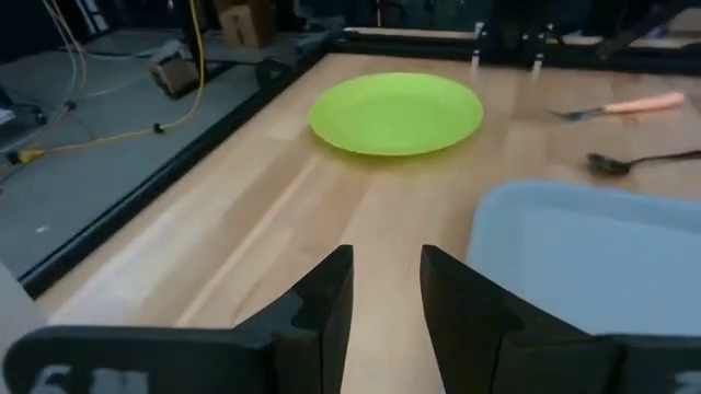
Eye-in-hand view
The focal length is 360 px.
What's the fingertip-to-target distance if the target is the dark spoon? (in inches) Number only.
16.3
